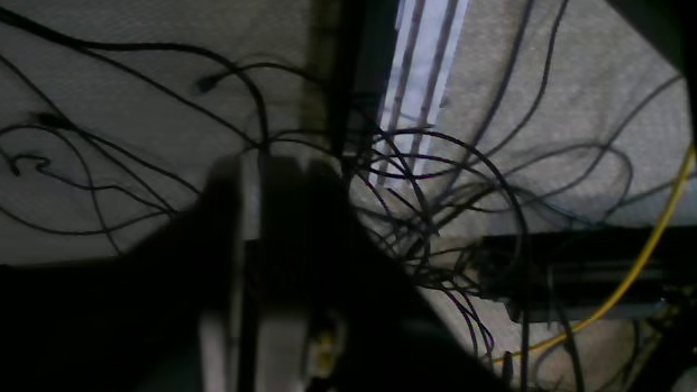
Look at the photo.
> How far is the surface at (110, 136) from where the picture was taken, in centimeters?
65.7 cm
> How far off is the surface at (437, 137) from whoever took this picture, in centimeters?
70.6 cm
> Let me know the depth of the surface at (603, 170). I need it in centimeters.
76.8 cm
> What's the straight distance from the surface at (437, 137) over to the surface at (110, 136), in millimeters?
363 mm
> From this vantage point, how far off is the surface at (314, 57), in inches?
24.4 in
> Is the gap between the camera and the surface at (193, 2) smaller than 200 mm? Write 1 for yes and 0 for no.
0
